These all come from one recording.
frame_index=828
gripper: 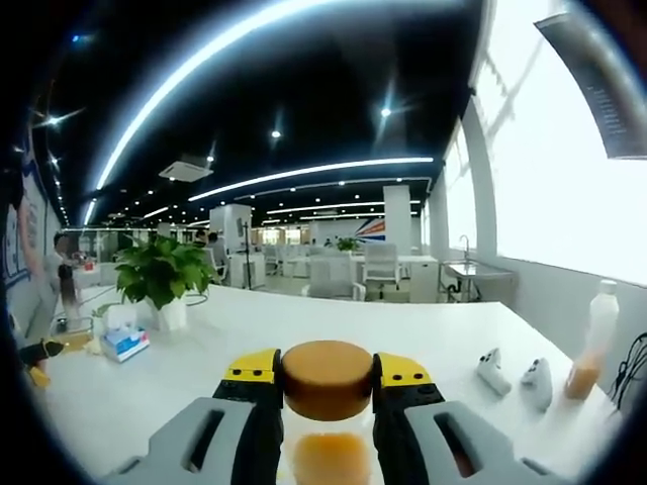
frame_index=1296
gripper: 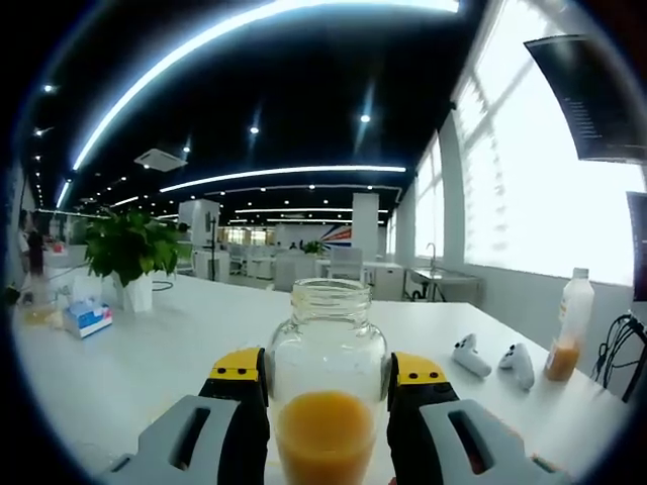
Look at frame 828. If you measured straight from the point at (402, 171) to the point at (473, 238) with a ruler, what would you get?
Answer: roughly 2.68 meters
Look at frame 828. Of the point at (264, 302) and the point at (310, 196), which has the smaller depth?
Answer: Closer: the point at (264, 302)
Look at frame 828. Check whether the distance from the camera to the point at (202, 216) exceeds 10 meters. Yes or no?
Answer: No.
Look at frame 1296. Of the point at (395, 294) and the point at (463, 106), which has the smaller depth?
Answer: The point at (463, 106) sits closer.
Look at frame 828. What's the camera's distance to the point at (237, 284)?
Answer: Maybe 3.92 meters.
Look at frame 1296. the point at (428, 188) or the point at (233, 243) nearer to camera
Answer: The point at (428, 188) is the nearer one.
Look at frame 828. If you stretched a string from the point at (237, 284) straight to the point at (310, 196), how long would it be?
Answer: ~2.52 meters
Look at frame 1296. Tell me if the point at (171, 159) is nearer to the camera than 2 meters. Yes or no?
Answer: No.
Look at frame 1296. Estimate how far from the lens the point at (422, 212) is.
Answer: Approximately 3.45 meters.
